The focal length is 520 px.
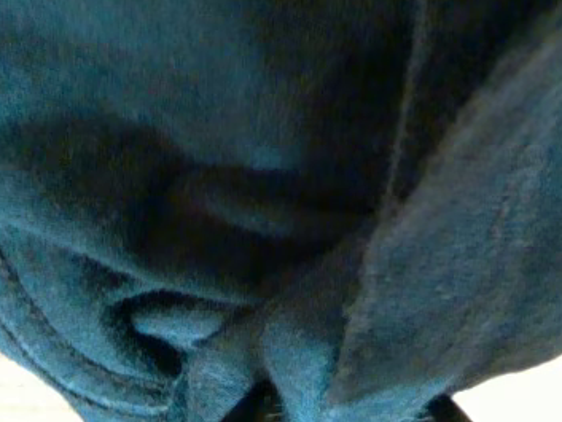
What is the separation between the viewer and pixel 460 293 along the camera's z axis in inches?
3.20

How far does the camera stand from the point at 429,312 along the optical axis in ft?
0.27

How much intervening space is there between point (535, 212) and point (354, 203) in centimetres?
2.9

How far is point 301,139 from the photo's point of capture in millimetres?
80

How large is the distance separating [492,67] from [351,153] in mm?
25

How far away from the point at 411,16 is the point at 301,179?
3.0 cm

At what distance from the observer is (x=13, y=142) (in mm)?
84

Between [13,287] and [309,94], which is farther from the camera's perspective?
[13,287]

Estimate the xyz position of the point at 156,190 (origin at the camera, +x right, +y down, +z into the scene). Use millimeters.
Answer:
(-20, -3, 88)

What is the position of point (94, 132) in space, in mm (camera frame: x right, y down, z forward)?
(-28, -12, 84)

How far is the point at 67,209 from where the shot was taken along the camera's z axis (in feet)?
0.28

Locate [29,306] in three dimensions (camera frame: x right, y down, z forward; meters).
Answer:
(-0.048, 0.018, 0.106)

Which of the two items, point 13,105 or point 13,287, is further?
point 13,287

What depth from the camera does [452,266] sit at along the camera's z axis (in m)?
0.08

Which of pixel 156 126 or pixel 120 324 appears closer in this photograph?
pixel 156 126

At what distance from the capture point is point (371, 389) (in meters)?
0.09

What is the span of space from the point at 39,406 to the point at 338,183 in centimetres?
10.8

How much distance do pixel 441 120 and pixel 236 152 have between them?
3.2 cm

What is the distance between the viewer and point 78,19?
0.07 m

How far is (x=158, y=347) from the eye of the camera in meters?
0.11

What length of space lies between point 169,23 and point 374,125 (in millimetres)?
31
